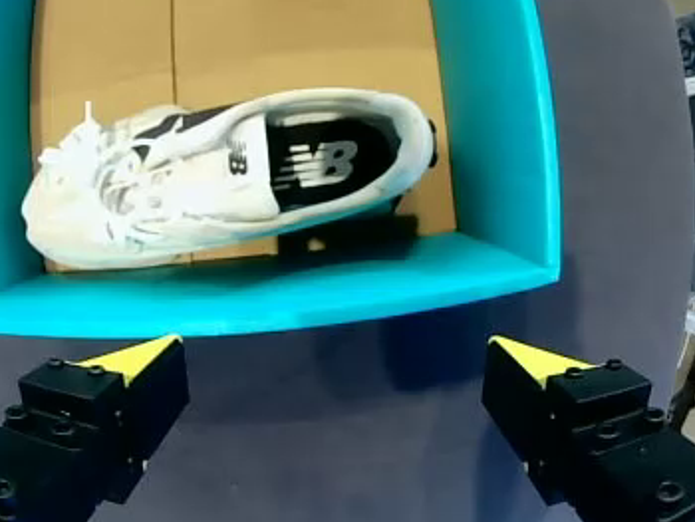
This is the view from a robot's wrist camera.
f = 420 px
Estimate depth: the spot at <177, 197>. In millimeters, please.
207 millimeters
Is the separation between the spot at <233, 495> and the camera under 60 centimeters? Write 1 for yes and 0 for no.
1
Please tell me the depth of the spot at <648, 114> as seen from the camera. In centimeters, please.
33.2 centimeters
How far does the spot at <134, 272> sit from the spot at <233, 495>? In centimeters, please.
24.9 centimeters
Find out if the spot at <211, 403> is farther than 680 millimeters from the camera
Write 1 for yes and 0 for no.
0
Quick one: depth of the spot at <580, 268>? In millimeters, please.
353 millimeters
